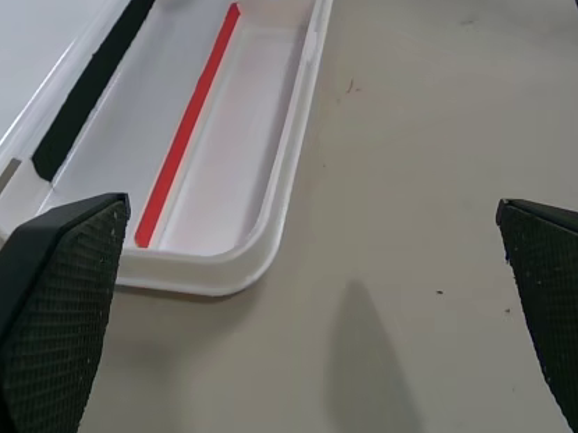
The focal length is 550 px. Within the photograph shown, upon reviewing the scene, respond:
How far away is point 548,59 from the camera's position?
206mm

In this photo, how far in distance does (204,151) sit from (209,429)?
9.4 centimetres

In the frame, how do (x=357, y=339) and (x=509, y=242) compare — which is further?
(x=357, y=339)

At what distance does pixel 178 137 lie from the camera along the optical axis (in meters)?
0.186

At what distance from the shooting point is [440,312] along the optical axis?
151 millimetres

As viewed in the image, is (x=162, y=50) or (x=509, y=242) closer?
(x=509, y=242)

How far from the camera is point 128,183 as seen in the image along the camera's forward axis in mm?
184

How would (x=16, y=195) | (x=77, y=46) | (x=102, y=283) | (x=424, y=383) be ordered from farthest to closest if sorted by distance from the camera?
(x=77, y=46) > (x=16, y=195) > (x=424, y=383) > (x=102, y=283)

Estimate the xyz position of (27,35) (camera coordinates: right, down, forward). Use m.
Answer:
(-0.093, -0.064, 0.186)

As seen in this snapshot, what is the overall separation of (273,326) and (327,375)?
20 millimetres

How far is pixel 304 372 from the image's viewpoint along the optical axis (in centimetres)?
14.5

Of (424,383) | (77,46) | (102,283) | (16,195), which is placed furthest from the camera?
(77,46)

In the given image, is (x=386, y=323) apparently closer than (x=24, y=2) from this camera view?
Yes

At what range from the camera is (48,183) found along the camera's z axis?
0.177 metres

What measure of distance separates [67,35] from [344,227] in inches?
5.02

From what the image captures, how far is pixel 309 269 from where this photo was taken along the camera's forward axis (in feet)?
0.531

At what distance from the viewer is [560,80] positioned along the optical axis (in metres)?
0.199

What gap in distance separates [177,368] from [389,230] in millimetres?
73

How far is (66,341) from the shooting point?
74mm

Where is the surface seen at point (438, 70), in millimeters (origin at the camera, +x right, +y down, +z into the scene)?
(57, -56, 207)

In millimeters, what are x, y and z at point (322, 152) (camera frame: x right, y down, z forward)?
(11, -22, 188)

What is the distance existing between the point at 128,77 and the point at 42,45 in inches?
1.44
